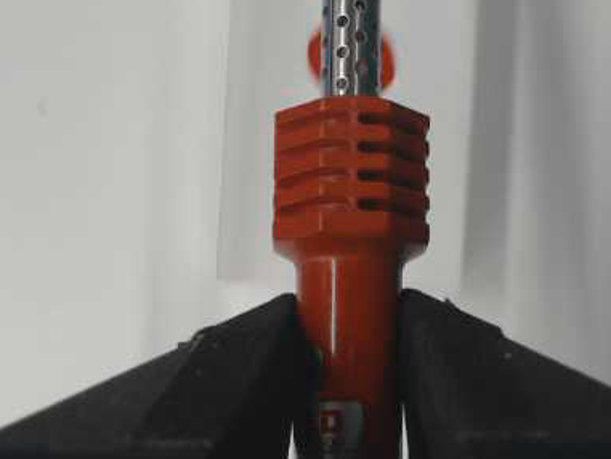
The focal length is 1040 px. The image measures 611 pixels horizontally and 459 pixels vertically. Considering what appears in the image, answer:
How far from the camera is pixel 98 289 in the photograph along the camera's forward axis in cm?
24.5

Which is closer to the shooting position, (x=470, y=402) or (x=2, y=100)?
(x=470, y=402)

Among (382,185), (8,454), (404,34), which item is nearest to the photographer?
(8,454)

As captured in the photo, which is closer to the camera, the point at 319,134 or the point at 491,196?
the point at 319,134

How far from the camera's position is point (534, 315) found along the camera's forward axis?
0.251m

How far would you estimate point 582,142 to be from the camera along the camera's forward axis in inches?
9.98

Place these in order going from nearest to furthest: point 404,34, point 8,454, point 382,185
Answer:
point 8,454 < point 382,185 < point 404,34

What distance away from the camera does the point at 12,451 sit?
3.16 inches

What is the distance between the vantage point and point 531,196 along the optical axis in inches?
9.93

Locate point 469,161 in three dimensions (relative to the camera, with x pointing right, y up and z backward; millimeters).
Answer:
(40, 16, -251)

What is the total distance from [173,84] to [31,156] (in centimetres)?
3.7

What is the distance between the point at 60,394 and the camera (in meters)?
0.243

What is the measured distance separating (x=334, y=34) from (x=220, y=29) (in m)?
0.091

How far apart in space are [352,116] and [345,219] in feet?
0.052

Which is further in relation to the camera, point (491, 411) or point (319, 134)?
point (319, 134)

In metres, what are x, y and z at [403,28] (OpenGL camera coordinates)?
(0.023, 0.047, -0.244)

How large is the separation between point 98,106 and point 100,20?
2.0cm

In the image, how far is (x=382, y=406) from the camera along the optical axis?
149 millimetres

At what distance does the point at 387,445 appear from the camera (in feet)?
0.486

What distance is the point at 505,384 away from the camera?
0.099 meters

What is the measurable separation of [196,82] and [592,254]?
10.4 cm

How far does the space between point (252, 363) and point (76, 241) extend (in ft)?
0.467

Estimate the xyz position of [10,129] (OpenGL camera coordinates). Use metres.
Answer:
(-0.068, 0.023, -0.245)
